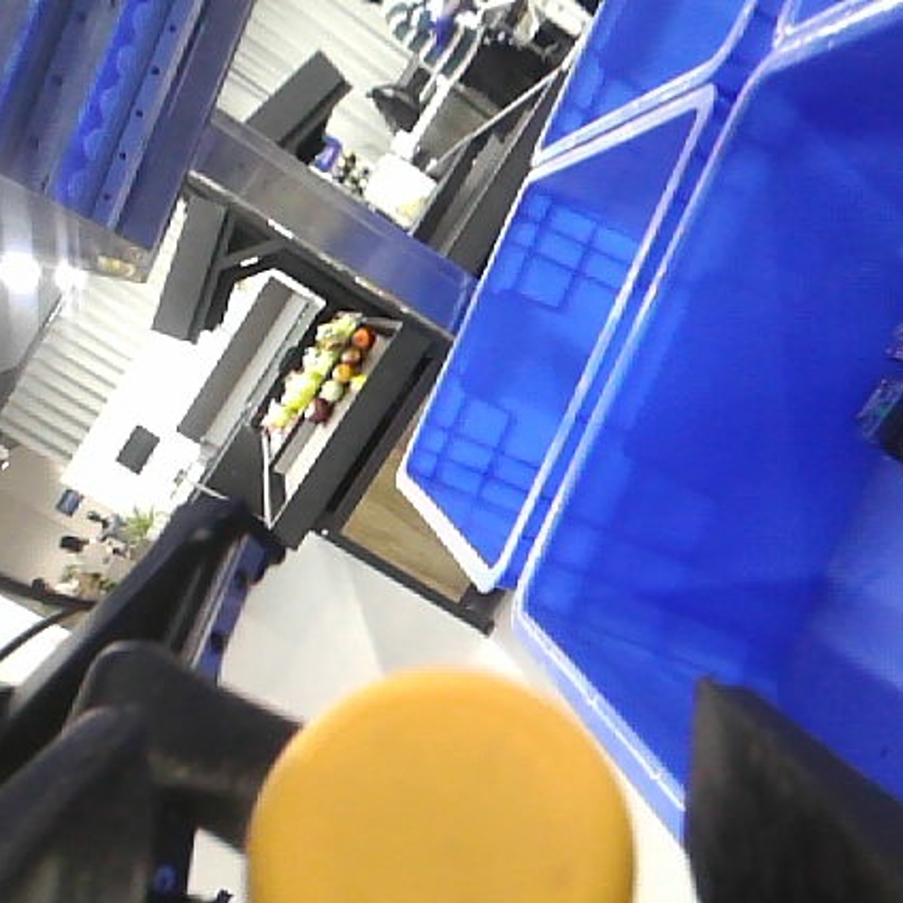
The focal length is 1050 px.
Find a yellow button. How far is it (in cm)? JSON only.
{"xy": [441, 842], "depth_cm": 9.8}
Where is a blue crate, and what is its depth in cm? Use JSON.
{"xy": [599, 211], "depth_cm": 95.9}
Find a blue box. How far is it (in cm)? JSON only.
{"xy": [646, 52], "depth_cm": 96.7}
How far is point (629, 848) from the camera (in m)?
0.099
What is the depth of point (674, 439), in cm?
56.8
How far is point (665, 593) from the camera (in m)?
0.583
